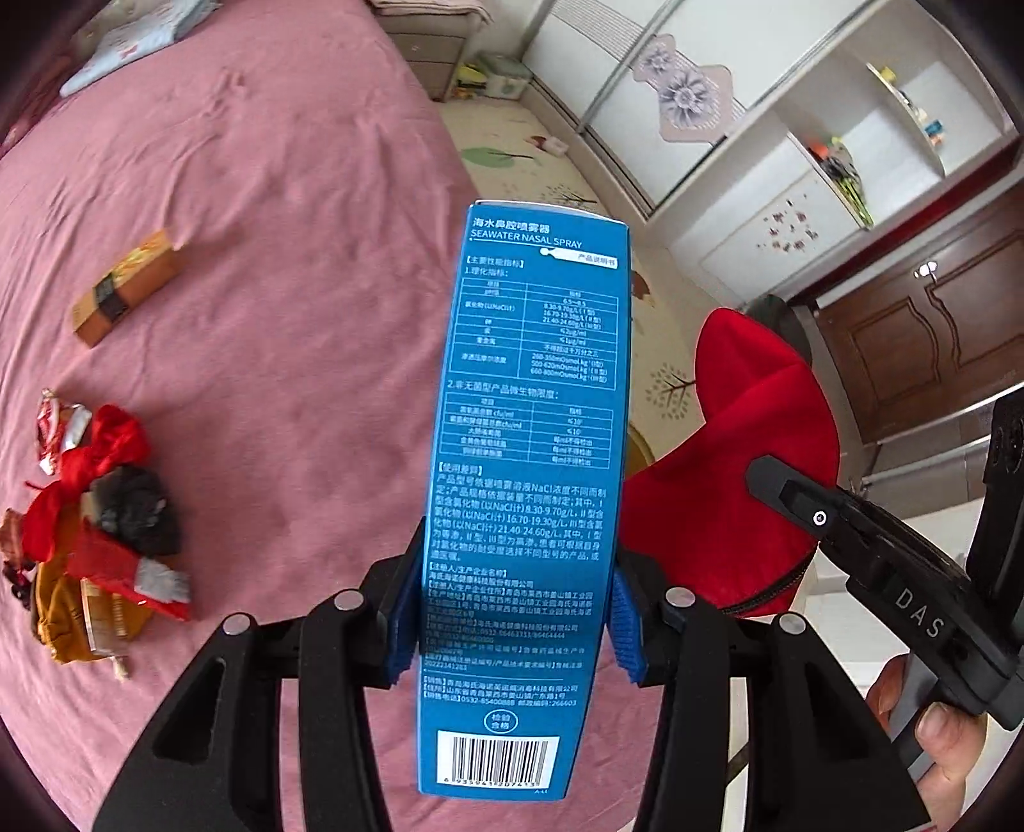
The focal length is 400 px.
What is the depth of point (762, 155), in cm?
85.8
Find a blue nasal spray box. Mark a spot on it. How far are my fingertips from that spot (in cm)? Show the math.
Where the fingertips would meet: pixel (513, 531), depth ≈ 13.1 cm
Blue nasal spray box: pixel (535, 377), depth ≈ 9.0 cm
Forward = object depth − fingertip depth = 9.0 − 13.1 = -4.1 cm
Right of the fingertips ≈ 0.5 cm
Down from the fingertips ≈ -4.6 cm
Straight-line distance = √(forward² + right² + down²) = √((-4.1)² + 0.5² + (-4.6)²) = 6.2 cm
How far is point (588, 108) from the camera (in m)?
1.177
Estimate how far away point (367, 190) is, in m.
0.340
